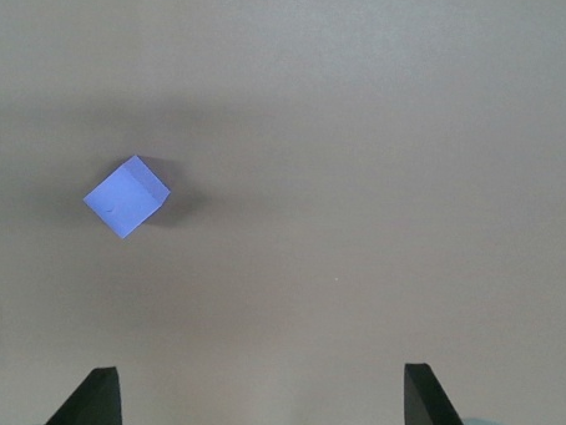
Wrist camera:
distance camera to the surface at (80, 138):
56.0cm
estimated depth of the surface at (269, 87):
55.0cm
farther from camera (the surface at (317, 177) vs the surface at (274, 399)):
The surface at (274, 399)
